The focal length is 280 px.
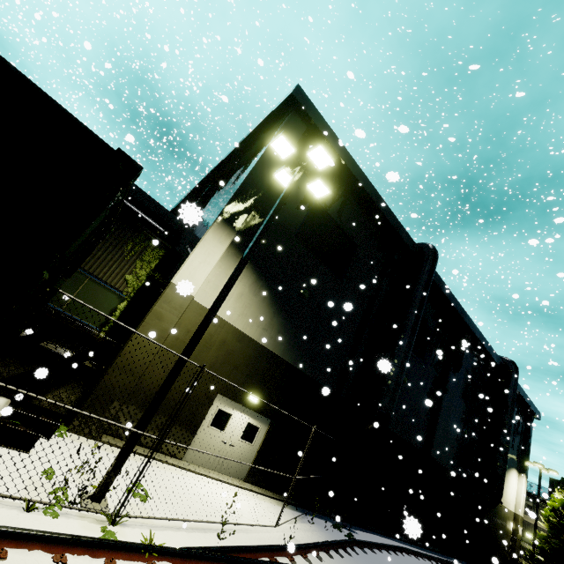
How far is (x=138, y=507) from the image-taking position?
20.3ft

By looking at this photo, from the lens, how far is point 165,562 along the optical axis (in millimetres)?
4625

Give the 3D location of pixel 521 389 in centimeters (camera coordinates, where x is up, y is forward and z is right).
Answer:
(-1091, 2850, 2418)

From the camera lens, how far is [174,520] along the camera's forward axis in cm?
616

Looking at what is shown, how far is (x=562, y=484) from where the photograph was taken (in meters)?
27.1

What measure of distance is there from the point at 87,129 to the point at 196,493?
31.7 ft

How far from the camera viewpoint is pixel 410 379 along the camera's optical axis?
18.8 meters

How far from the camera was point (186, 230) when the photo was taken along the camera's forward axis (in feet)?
64.1

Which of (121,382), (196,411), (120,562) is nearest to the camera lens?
(120,562)

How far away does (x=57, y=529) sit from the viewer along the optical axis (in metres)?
4.19

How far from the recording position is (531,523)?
96.0 feet

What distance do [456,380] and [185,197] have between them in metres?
27.7

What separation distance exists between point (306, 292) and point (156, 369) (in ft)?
23.7

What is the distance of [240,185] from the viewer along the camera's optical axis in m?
11.5

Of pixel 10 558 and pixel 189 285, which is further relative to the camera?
pixel 10 558

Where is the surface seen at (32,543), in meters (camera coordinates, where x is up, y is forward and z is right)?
(-3.40, 3.67, -3.25)

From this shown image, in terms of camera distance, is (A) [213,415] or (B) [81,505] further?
(A) [213,415]

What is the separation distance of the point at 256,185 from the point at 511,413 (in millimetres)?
28366

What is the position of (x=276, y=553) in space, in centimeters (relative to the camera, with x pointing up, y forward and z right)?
(-645, 669, -14)

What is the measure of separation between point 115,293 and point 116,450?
537 cm

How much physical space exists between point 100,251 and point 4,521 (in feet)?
27.6

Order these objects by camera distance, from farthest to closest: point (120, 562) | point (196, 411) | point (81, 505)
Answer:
point (196, 411) → point (81, 505) → point (120, 562)

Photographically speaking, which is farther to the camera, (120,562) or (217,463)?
(217,463)
